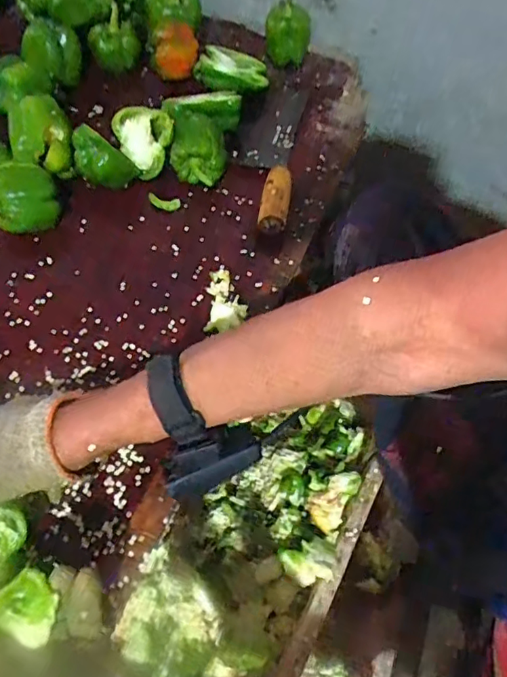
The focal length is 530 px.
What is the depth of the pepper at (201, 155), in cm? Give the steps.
Opposite edges: (198, 114), (198, 184)
Real span ≈ 8.0 cm
Apparent span = 184 − 114 = 70 px
Distance from the camera = focal length × real span ÷ apparent span = 530 × 8.0 ÷ 70 = 60.6 cm
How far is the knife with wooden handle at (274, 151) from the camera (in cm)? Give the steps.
Opposite edges: (283, 84), (258, 230)
Real span ≈ 17.3 cm
Apparent span = √((283 − 258)² + (230 − 84)²) = 148 px
Distance from the camera = focal length × real span ÷ apparent span = 530 × 17.3 ÷ 148 = 62.0 cm
